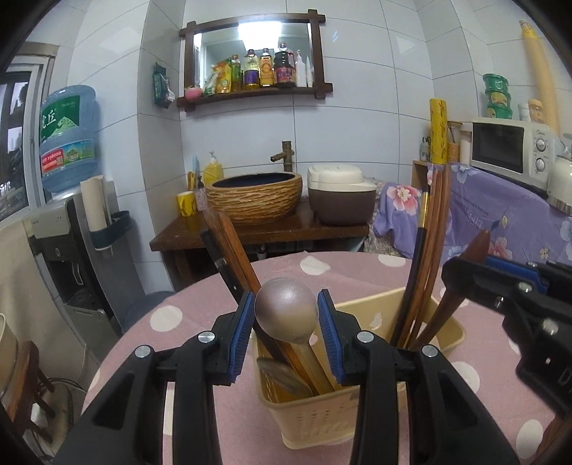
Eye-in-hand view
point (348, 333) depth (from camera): 3.3 in
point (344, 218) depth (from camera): 27.3 in
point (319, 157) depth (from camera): 42.0 in
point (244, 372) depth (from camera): 10.0 in
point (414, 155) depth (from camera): 42.1 in
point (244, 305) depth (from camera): 4.1 in
